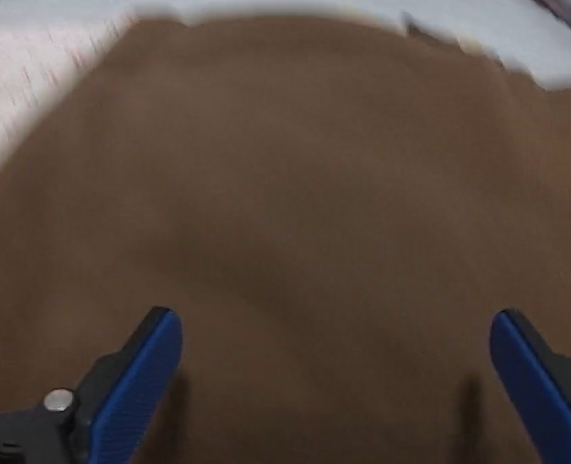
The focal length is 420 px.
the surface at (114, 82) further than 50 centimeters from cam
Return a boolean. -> false
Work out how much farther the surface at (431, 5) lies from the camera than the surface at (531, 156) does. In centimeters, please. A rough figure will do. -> 44 centimeters
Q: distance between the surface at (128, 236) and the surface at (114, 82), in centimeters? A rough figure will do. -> 13 centimeters
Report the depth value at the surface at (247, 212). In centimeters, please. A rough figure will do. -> 19 centimeters
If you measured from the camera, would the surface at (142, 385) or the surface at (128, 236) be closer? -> the surface at (142, 385)
